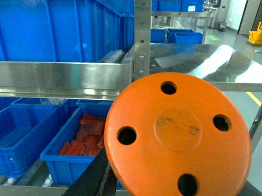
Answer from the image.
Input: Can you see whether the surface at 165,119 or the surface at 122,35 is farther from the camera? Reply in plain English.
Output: Probably the surface at 122,35.
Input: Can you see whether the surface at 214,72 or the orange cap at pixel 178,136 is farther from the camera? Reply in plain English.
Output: Probably the surface at 214,72.
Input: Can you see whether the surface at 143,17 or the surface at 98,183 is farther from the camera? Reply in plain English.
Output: Probably the surface at 143,17.
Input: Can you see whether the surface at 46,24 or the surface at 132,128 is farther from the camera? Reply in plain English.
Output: Probably the surface at 46,24.
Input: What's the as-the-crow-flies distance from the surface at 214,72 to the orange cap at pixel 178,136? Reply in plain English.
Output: The distance is about 77.1 cm.
